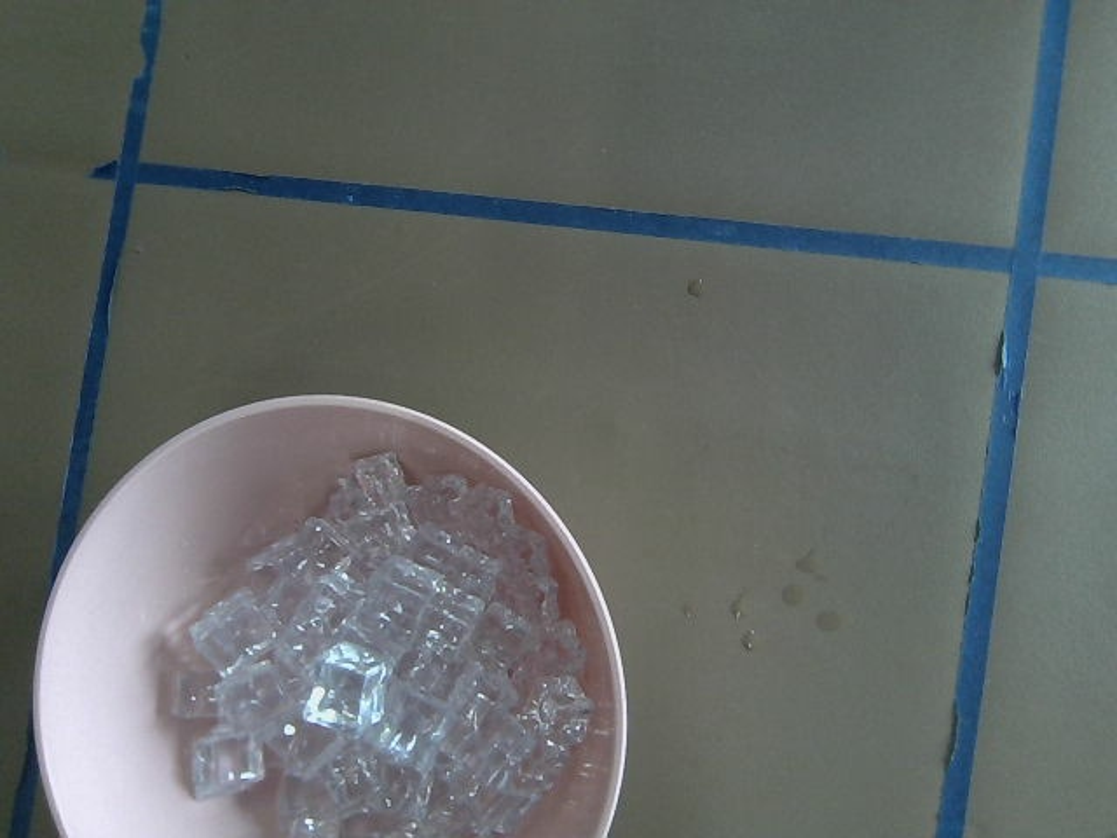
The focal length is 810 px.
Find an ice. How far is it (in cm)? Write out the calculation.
Location: (227, 767)
Edges: (192, 763), (262, 763)
Size in the image = 262 - 192 = 70 px
Actual size: about 2.8 cm
Depth = focal length * actual size / size in the image = 810 * 2.8 / 70 = 32.4 cm
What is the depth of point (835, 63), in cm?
34.2
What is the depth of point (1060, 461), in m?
0.323
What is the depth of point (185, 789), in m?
0.316
